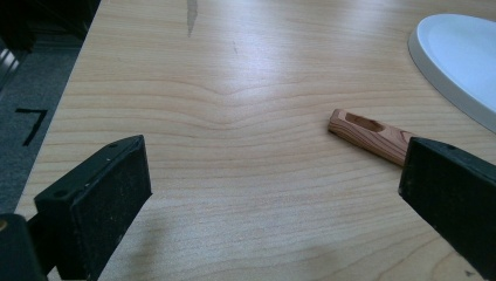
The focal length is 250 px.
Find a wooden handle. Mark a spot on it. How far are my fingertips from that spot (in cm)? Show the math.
Where the fingertips would meet: at (271, 155), depth ≈ 11.2 cm
Wooden handle: at (379, 137), depth ≈ 14.2 cm
Forward = object depth − fingertip depth = 14.2 − 11.2 = 3.0 cm
Right of the fingertips ≈ 6.4 cm
Down from the fingertips ≈ -0.8 cm
Straight-line distance = √(forward² + right² + down²) = √(3.0² + 6.4² + (-0.8)²) = 7.1 cm
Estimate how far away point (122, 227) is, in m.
0.071
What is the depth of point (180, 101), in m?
0.151
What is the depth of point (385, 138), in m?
0.141
